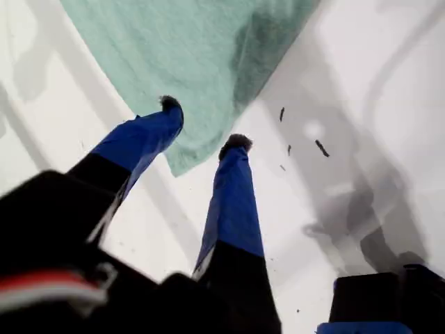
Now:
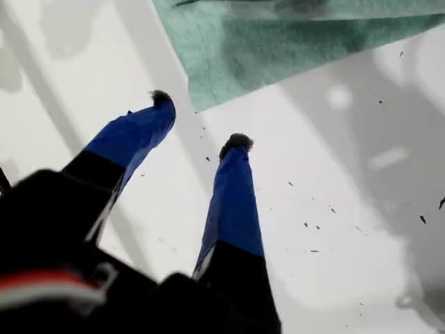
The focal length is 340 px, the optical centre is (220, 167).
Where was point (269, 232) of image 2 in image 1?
[191, 203]
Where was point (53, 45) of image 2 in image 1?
[24, 92]
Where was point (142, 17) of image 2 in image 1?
[78, 56]
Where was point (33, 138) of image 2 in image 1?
[15, 175]
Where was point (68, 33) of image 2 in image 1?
[33, 80]
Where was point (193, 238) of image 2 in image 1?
[143, 231]
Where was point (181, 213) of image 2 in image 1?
[130, 209]
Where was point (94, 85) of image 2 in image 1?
[54, 115]
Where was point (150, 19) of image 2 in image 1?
[83, 56]
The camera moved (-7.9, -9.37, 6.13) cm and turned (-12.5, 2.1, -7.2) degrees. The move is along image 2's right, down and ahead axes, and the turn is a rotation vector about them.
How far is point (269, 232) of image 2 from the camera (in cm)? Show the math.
Same point in image 1: (191, 203)
Lens distortion: small
With the camera's turn undone = (191, 203) rotated by (12.5, -2.1, 7.2) degrees = (179, 124)
Parallax in y = 124 − 232 = -108 px
Pixels from centre = 124 − 167 = -43 px
Depth = (focal length × move down − pixels from centre × move ahead) ÷ parallax = (340 × (-9.37) − (-43) × 6.13) ÷ (-108) = (-3185.8 − (-263.59)) ÷ (-108) = -2922.21 ÷ (-108) = 27.1 cm
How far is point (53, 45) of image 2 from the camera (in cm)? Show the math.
Same point in image 1: (24, 92)
Lens distortion: small
With the camera's turn undone = (24, 92) rotated by (12.5, -2.1, 7.2) degrees = (6, -22)
Parallax in y = -22 − 45 = -67 px
Pixels from centre = -22 − 167 = -189 px
Depth = (focal length × move down − pixels from centre × move ahead) ÷ parallax = (340 × (-9.37) − (-189) × 6.13) ÷ (-67) = (-3185.8 − (-1158.57)) ÷ (-67) = -2027.23 ÷ (-67) = 30.3 cm
